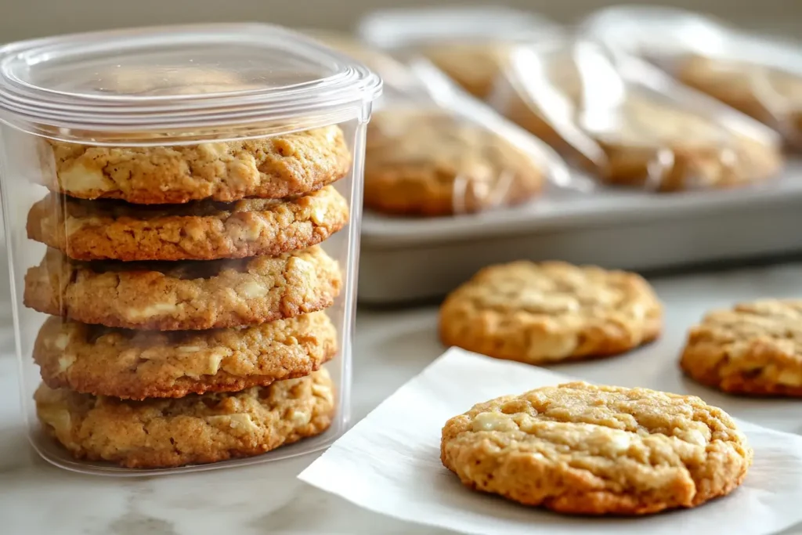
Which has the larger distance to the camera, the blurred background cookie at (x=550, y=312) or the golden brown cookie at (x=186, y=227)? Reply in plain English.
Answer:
The blurred background cookie, I'd say.
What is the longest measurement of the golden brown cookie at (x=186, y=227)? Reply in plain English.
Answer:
Roughly 88 mm at its longest.
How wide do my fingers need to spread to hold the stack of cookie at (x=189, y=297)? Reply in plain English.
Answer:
95 mm, roughly.
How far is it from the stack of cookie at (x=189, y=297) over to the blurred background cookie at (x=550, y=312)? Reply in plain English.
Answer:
Somewhere around 151 mm.
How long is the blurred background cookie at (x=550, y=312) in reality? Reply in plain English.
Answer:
76 mm or so.
